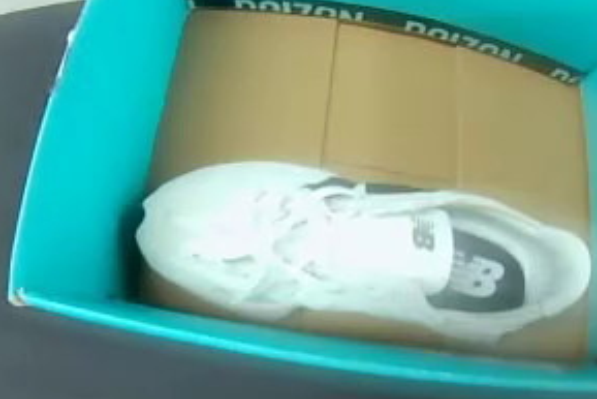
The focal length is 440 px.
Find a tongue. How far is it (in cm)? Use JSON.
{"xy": [407, 244], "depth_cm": 22.5}
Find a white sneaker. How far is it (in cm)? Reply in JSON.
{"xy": [265, 238], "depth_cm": 24.1}
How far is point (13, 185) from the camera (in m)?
0.352
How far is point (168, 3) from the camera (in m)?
0.302
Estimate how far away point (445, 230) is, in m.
0.223
